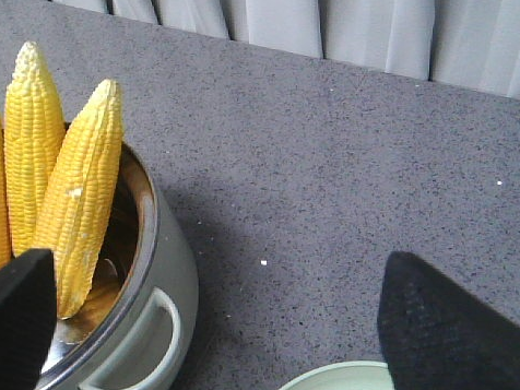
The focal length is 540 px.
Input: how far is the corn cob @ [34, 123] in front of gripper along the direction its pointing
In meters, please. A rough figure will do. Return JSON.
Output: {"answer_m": 0.27}
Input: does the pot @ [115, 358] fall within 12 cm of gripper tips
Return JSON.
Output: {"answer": false}
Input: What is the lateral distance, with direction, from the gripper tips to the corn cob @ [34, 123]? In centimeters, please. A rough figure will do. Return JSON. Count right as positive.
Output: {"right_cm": -13}
